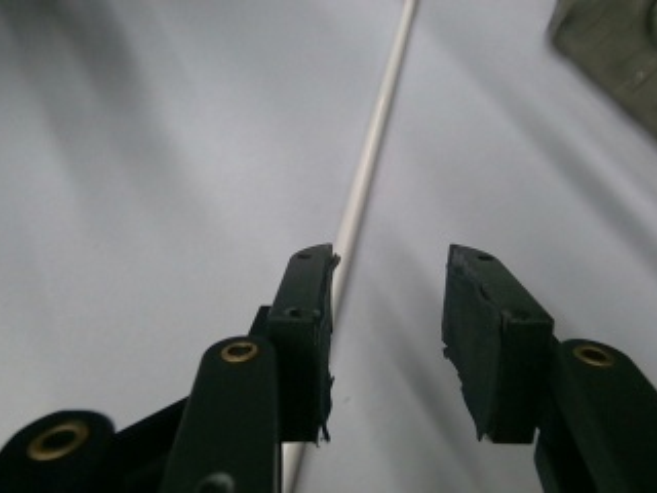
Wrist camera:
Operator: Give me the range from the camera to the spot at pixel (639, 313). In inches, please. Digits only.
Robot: 5.1
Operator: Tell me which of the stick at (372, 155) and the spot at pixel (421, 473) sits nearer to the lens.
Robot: spot at pixel (421, 473)
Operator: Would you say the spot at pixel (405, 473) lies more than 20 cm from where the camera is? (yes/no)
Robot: no
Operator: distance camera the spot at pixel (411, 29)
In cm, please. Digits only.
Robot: 18.1
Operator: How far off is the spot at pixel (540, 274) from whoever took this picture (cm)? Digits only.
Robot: 14.0
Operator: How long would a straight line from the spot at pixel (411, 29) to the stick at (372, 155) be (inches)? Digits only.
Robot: 2.3
